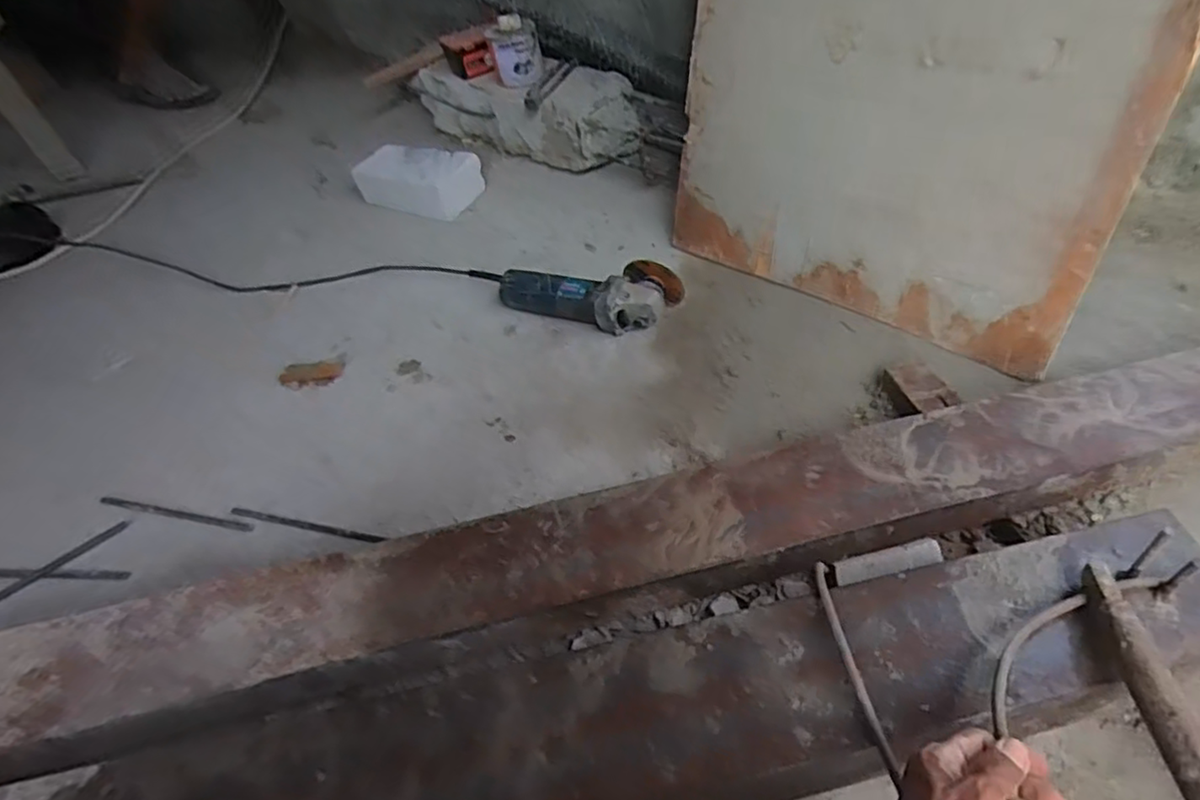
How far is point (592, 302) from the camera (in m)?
0.970
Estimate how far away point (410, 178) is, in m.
1.232
